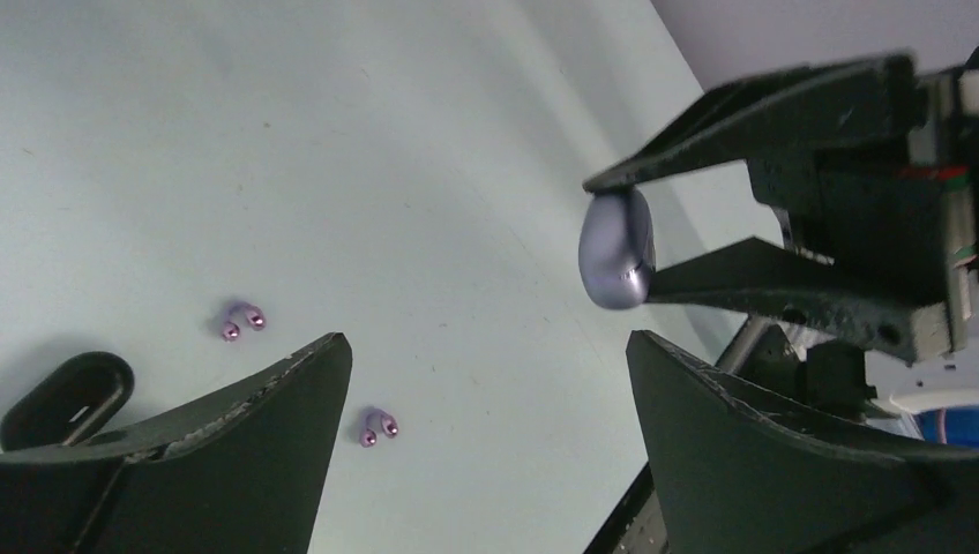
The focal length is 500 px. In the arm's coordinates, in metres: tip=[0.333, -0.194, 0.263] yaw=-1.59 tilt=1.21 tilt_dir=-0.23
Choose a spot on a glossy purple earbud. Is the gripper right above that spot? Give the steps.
Glossy purple earbud: pixel (379, 418)
Going straight down, the gripper lands at: (322, 389)
Offset right in the picture ≈ 0.043 m
Offset up in the picture ≈ -0.020 m
Picture right, in the arm's axes = (cos(yaw), sin(yaw)) = (cos(-1.59), sin(-1.59)) = (-0.019, -1.000)
Picture up, in the arm's axes = (-sin(yaw), cos(yaw)) = (1.000, -0.019)
Move = offset right * picture right + offset up * picture up = 0.043 * (-0.019, -1.000) + (-0.020) * (1.000, -0.019) = (-0.021, -0.043) m
Goal = tip + move = (0.333, -0.194) + (-0.021, -0.043) = (0.312, -0.237) m
Length of the move = sqrt((-0.021)^2 + (-0.043)^2) = 0.048 m
Lined up (within 0.02 m)? 0.048 >= 0.02, so no
